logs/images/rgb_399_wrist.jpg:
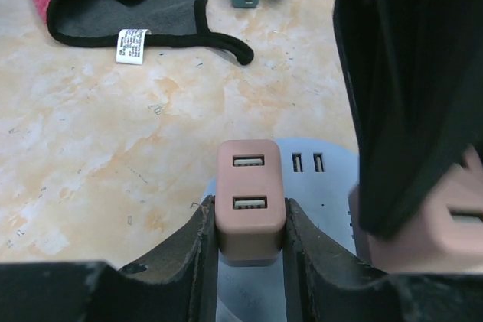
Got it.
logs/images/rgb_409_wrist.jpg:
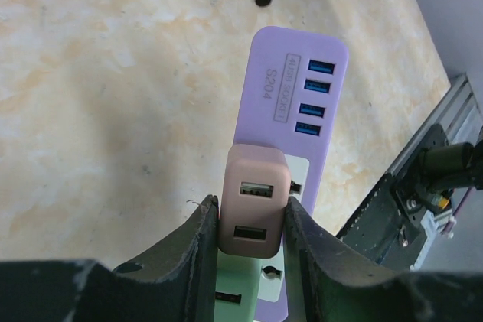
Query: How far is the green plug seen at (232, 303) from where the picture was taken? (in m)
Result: about 0.145 m
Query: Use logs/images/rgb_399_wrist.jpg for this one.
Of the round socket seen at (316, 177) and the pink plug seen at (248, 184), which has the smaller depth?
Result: the pink plug
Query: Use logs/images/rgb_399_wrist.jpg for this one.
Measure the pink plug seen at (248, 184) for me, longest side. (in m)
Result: about 0.050 m
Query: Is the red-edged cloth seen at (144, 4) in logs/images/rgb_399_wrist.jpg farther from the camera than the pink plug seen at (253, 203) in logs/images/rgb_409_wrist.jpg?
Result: yes
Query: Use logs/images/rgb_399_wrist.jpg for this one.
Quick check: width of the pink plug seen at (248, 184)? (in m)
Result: about 0.025 m
